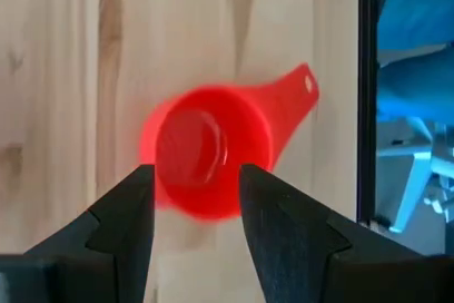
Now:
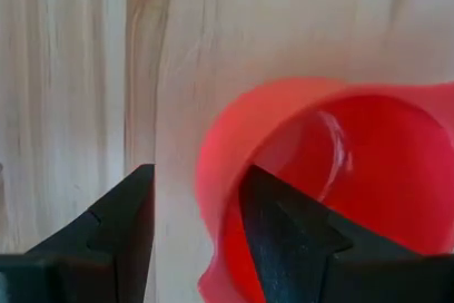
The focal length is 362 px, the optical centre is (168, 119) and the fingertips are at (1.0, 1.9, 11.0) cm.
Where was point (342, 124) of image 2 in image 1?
[218, 123]
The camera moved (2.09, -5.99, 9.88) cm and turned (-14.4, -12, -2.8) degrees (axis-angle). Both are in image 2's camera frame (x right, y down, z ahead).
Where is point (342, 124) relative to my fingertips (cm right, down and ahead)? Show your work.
Match in image 1: (218, 123)
Lens distortion: small
With the camera's turn undone = (218, 123) rotated by (14.4, 12, 2.8) degrees = (304, 32)
Shift in y = 32 - 124 = -92 px
Pixels from centre = 32 - 119 = -87 px
Depth = (focal length × move down - pixels from centre × move ahead) / shift = (362 × (-5.99) - (-87) × 9.88) / (-92) = (-2168.38 - (-859.56)) / (-92) = -1308.82 / (-92) = 14.2 cm
Right of the camera = (x - centre x) × depth / focal length = (342 - 168) × 14.2 / 362 = 6.8 cm
Down from the camera = (y - centre y) × depth / focal length = (124 - 119) × 14.2 / 362 = 0.2 cm
Offset = (right, down, depth) - fingertips = (6.8, 0.2, 14.2) - (1.0, 1.9, 11.0) = (5.8, -1.7, 3.2) cm
Would the fingertips close on that exact spot? no
